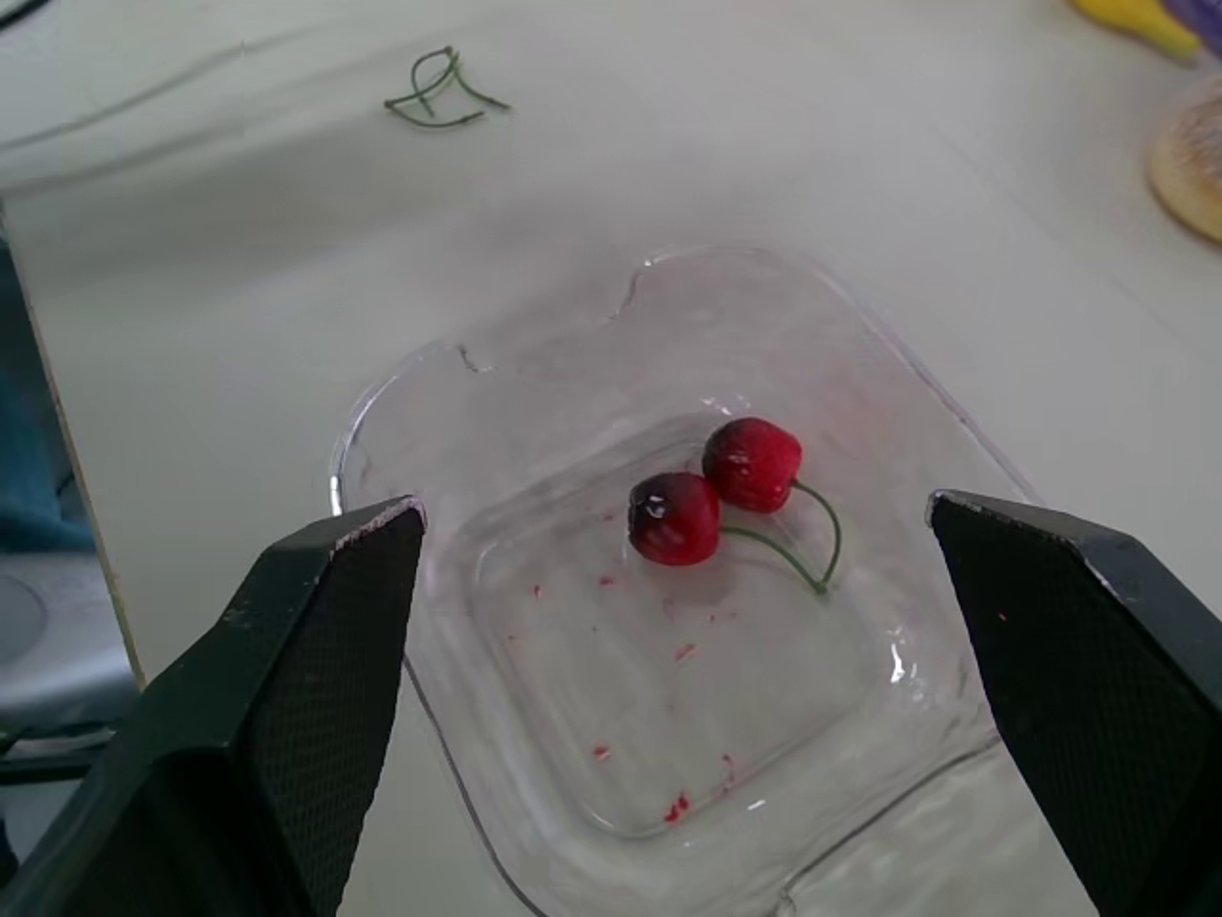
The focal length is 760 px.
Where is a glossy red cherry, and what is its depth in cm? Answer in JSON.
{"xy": [673, 507], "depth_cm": 23.5}
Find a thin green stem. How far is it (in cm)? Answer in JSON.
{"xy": [732, 530], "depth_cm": 25.0}
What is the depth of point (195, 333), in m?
0.294
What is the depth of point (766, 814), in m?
0.213
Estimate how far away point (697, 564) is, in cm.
24.8
